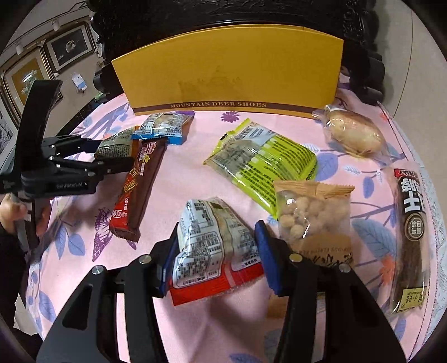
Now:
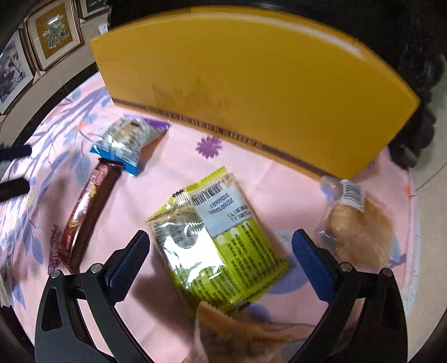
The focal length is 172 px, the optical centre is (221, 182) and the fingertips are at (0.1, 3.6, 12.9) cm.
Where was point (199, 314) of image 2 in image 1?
[277, 187]
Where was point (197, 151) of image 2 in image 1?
[223, 120]
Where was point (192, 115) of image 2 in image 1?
[213, 98]
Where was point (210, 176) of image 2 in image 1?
[240, 125]
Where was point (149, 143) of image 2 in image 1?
[184, 123]
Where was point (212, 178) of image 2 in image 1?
[243, 125]
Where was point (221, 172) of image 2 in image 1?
[248, 121]
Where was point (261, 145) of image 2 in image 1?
[266, 104]
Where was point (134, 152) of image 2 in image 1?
[177, 126]
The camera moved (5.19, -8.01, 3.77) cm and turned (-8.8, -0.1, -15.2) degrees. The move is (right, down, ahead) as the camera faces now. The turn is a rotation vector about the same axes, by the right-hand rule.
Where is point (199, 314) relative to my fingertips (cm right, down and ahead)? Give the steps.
In image 1: (277, 187)
Lens distortion: too large to triangulate
Depth ≈ 7.7 cm
Right of the camera ≈ -1.3 cm
Down from the camera ≈ 7.6 cm
From the fingertips = (right, down, depth) - fingertips = (-1.3, 7.6, 7.7) - (0.1, 3.6, 12.9) = (-1.4, 4.0, -5.2) cm
Would closing now pinch that exact spot? no
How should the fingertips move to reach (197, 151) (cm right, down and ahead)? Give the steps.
In image 1: (223, 120)
Lens distortion: small
Without the rotation = (223, 120) rotated by (8.8, 0.1, 15.2) degrees = (244, 91)
Parallax in y = 91 - 151 = -60 px
Pixels from centre = 91 - 182 = -91 px
Depth = (focal length * move down - pixels from centre * move ahead) / parallax = (172 * (-8.01) - (-91) * 3.77) / (-60) = (-1377.72 - (-343.07)) / (-60) = -1034.65 / (-60) = 17.2 cm
Right of the camera = (x - centre x) * depth / focal length = (197 - 221) * 17.2 / 172 = -2.4 cm
Down from the camera = (y - centre y) * depth / focal length = (151 - 182) * 17.2 / 172 = -3.1 cm
From the fingertips = (right, down, depth) - fingertips = (-2.4, -3.1, 17.2) - (0.1, 3.6, 12.9) = (-2.5, -6.7, 4.3) cm
Would closing now pinch that exact spot? no
